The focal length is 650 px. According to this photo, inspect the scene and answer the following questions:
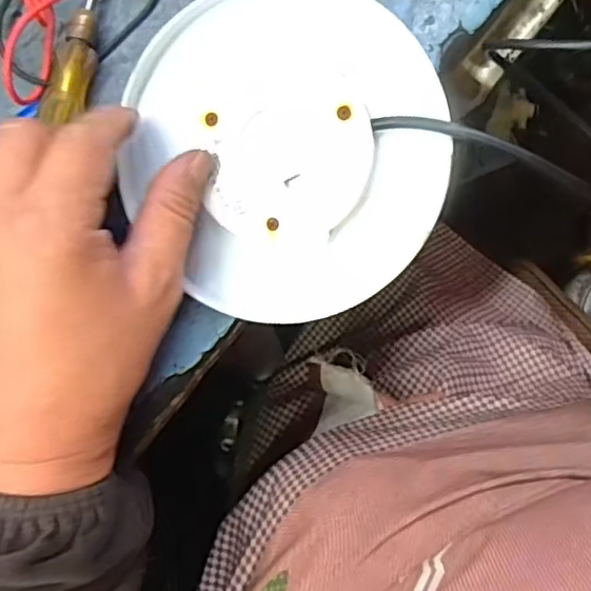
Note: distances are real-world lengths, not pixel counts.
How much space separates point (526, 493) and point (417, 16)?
25.4 centimetres

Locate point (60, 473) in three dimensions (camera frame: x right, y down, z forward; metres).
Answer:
(-0.084, 0.063, 0.271)

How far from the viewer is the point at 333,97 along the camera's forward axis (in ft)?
0.960

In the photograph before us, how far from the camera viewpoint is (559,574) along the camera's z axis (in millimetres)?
226

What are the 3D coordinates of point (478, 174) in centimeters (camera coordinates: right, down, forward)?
(31.9, -21.2, 107.1)

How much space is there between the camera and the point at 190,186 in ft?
0.978

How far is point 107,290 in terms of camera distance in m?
0.265

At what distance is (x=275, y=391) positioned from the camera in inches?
21.94

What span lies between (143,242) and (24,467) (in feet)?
0.301

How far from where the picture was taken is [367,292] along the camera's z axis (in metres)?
0.303

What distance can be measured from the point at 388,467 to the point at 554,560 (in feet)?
0.453

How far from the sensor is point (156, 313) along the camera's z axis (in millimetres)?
284

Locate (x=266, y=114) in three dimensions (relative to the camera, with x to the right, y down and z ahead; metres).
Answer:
(-0.013, -0.088, 0.306)

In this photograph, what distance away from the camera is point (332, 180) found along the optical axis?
0.299 meters

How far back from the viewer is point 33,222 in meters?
0.249

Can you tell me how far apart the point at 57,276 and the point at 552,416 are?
0.953 feet

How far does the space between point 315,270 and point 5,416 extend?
0.133 m

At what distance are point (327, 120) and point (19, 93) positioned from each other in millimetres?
167
